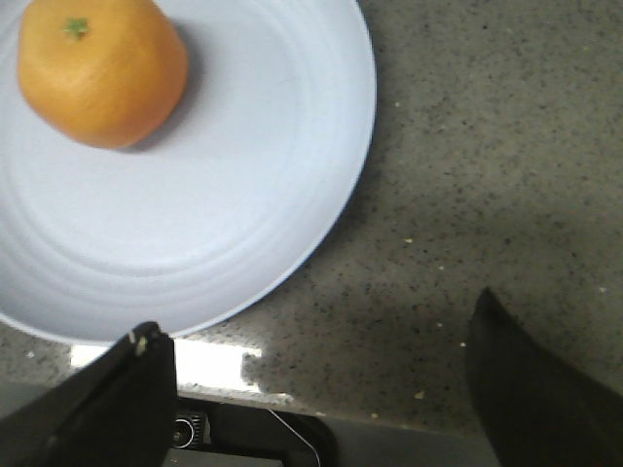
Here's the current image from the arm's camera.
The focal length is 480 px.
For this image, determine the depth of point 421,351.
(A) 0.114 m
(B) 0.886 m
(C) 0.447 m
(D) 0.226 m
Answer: D
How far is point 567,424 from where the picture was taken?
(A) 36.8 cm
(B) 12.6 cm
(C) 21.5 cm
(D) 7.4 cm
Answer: D
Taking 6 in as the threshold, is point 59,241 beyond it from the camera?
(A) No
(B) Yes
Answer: B
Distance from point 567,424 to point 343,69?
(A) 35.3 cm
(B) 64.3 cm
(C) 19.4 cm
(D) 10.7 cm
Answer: C
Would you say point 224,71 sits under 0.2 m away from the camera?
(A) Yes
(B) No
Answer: B
